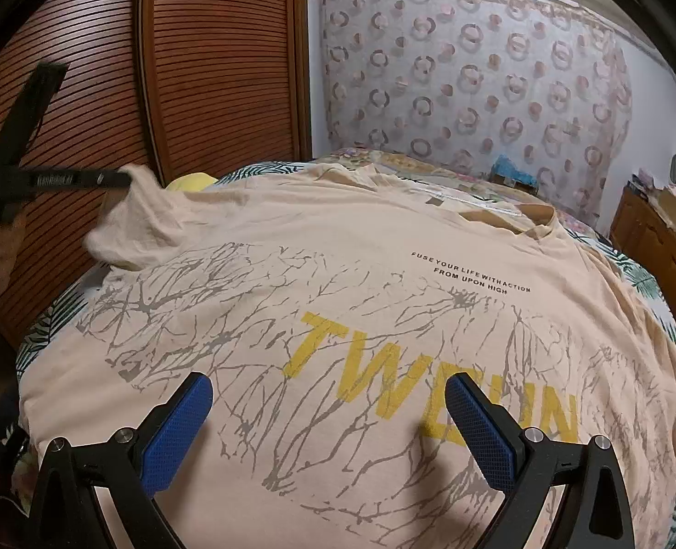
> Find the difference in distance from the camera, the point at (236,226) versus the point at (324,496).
Roughly 7.7 inches.
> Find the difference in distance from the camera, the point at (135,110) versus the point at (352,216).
Roughly 11.0 inches.
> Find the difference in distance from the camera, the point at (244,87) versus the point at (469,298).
Roughly 26.9 inches.
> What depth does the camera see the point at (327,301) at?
It's 8.3 inches away.
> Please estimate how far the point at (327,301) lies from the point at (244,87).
Around 42.2 inches, point to point.
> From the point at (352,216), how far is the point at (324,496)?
About 10.5 inches, straight-line.
